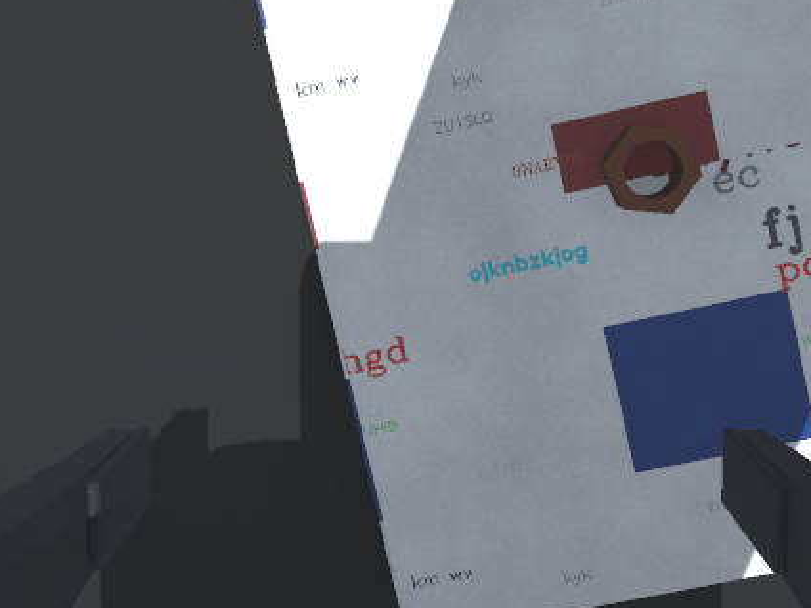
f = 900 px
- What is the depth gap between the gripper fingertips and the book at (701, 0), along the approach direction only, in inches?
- 1.4 inches
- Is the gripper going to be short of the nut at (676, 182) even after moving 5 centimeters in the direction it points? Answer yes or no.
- No
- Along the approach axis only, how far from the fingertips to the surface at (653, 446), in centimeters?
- 3.6 centimeters
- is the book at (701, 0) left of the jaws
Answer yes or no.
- No
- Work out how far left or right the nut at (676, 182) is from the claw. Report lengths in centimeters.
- 4.6 centimeters right
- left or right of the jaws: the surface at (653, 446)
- Right
